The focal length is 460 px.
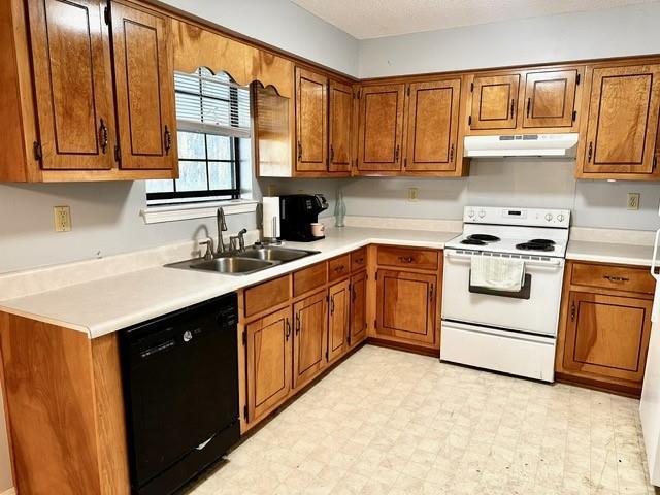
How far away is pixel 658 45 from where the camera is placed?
2.79 metres

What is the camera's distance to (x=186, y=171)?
278 cm

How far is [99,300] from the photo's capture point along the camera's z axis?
180 centimetres

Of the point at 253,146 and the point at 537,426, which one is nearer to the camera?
the point at 537,426

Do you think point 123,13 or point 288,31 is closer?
point 123,13

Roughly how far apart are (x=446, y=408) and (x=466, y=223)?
5.13 ft

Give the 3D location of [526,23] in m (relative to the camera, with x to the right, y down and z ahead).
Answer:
(1.34, -1.53, 3.12)

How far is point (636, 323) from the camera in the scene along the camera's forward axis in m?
2.80

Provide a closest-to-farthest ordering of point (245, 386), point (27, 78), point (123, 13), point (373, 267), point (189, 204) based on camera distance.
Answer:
point (27, 78) → point (123, 13) → point (245, 386) → point (189, 204) → point (373, 267)

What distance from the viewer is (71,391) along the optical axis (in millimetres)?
1639

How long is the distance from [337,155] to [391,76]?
2.47ft

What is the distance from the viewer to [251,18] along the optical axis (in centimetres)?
251

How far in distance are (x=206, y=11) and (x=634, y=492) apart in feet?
9.74

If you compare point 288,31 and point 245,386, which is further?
point 288,31

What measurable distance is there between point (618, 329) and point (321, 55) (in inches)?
104

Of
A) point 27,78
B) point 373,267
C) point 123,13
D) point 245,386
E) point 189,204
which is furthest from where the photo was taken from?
point 373,267

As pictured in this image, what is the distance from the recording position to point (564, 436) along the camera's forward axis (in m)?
2.46

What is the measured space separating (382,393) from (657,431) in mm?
1436

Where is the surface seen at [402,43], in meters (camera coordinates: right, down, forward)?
(0.56, -1.57, 3.54)

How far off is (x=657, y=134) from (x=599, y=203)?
0.60 metres

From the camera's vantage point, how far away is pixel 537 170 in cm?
345

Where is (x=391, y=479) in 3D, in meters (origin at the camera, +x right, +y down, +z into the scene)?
(0.28, 1.07, 2.12)

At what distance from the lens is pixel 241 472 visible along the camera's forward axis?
2150 millimetres
